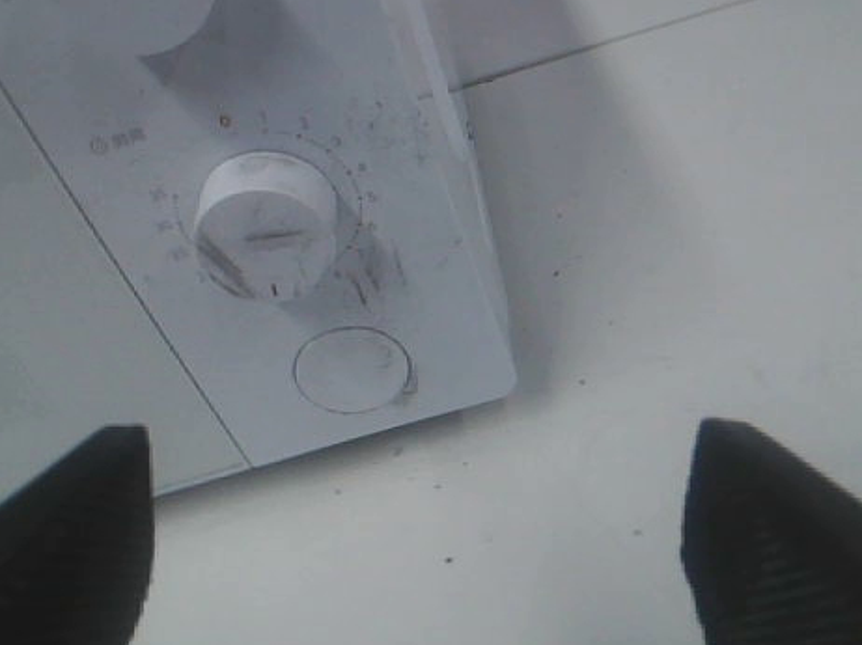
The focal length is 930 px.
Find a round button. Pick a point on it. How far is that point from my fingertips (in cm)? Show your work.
Where the fingertips would meet: pixel (418, 487), depth ≈ 12.0 cm
Round button: pixel (349, 370), depth ≈ 27.9 cm
Ahead = object depth − fingertip depth = 27.9 − 12.0 = 15.9 cm
Right of the fingertips ≈ -2.0 cm
Down from the fingertips ≈ 0.6 cm
Straight-line distance = √(ahead² + right² + down²) = √(15.9² + (-2.0)² + 0.6²) = 16.0 cm
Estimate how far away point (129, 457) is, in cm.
10.9
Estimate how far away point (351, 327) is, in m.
0.269
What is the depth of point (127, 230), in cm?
24.7
